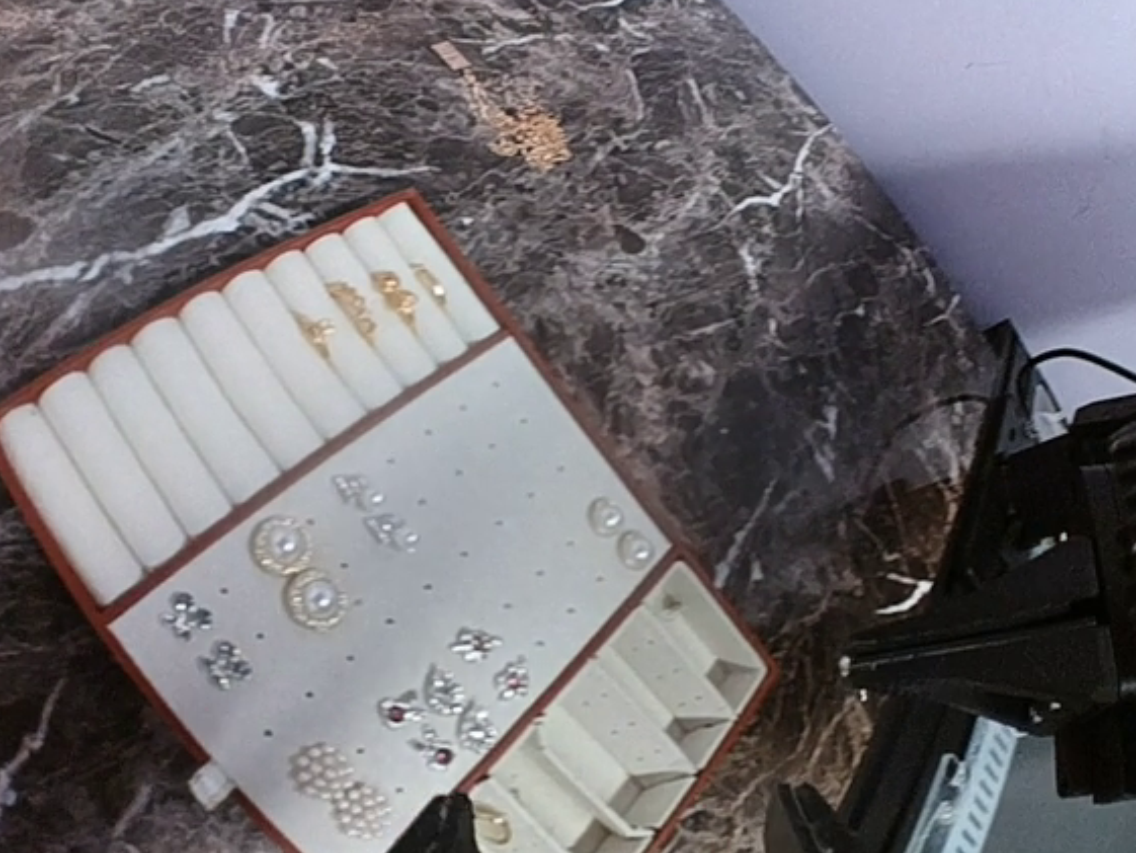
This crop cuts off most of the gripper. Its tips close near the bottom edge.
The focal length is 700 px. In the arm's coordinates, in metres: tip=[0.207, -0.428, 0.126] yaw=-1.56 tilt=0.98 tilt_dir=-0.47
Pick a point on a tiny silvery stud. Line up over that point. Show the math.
Tiny silvery stud: at (470, 643)
Going straight down, the gripper lands at: (426, 783)
Error right in the image ≈ 0.010 m
Error up in the image ≈ 0.038 m
Image right, in the arm's axes = (cos(yaw), sin(yaw)) = (cos(-1.56), sin(-1.56)) = (0.011, -1.000)
Image up, in the arm's axes = (-sin(yaw), cos(yaw)) = (1.000, 0.011)
Move = error right × image right + error up × image up = 0.010 × (0.011, -1.000) + 0.038 × (1.000, 0.011) = (0.038, -0.010) m
Goal = tip + move = (0.207, -0.428) + (0.038, -0.010) = (0.245, -0.438) m
Length of the move = √(0.038² + (-0.010)²) = 0.039 m
Lined up already (within 0.02 m)? 0.039 ≥ 0.02, so no
